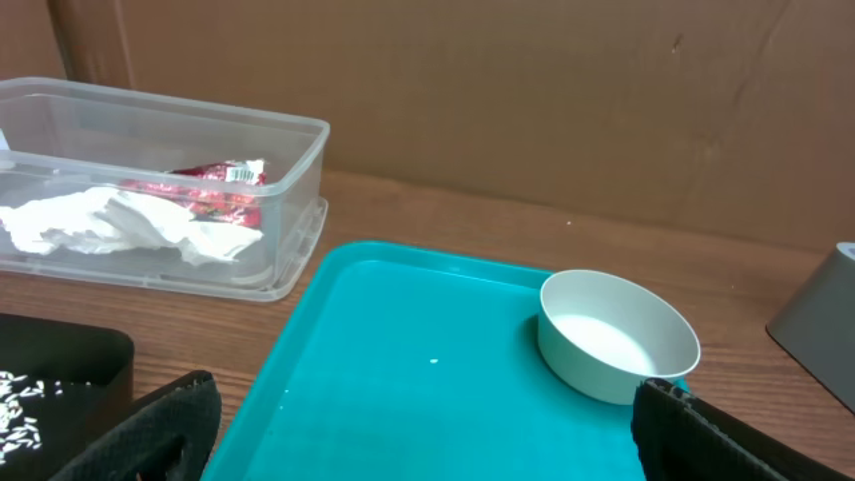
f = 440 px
### Measure how far the red snack wrapper at pixel (215, 206) is from the gripper's fingertips. In mm, please.
281 millimetres

### What is the Euclidean distance from the gripper fingertips to the tray at pixel (408, 392) in mm?
216 millimetres

